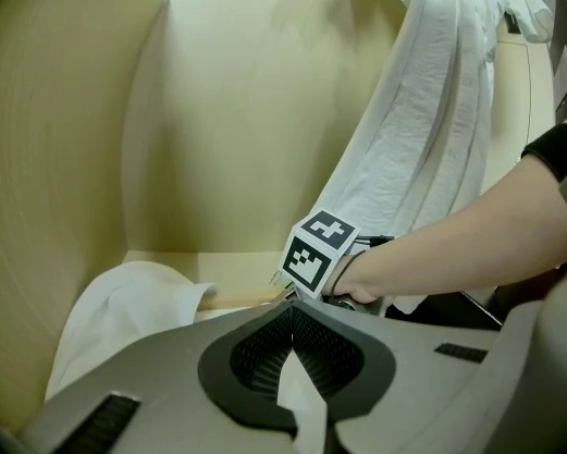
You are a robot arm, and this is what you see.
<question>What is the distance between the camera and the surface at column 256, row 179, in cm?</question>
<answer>36.7 centimeters</answer>
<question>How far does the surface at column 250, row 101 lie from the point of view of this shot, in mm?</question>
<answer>280 millimeters</answer>
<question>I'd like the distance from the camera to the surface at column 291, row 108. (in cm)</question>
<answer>31.6 centimeters</answer>
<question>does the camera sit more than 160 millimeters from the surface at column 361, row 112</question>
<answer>Yes</answer>
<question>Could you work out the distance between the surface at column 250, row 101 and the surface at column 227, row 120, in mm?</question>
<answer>60 millimeters</answer>
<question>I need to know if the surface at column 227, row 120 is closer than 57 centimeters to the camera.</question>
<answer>Yes</answer>
